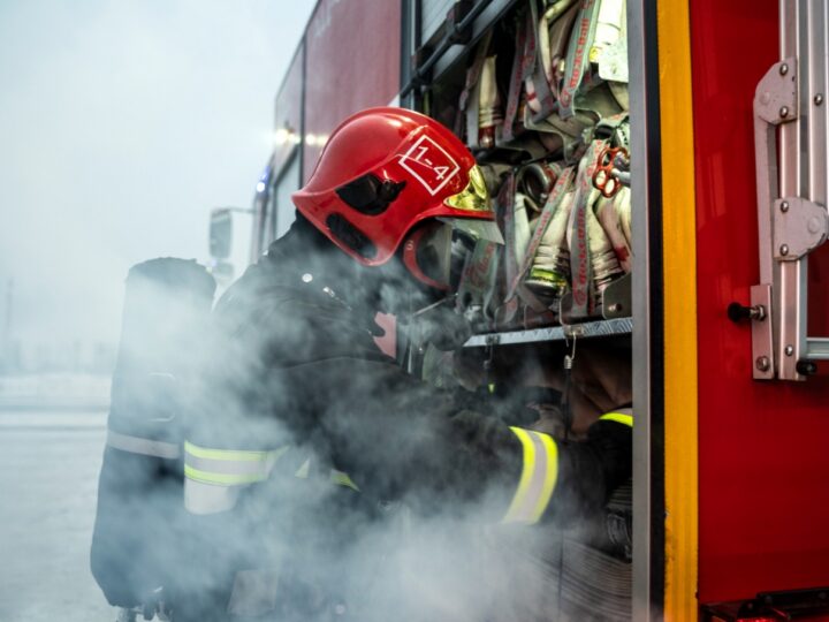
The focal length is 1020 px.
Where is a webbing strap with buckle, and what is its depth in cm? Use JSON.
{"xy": [582, 233], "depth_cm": 178.2}
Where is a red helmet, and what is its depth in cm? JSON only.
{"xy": [392, 182], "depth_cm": 168.0}
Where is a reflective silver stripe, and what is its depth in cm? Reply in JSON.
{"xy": [228, 464], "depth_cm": 148.2}
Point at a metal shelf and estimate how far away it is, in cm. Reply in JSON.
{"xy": [554, 333], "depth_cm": 178.5}
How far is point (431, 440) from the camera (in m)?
1.392
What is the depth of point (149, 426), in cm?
157.4
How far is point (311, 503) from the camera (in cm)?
158.0
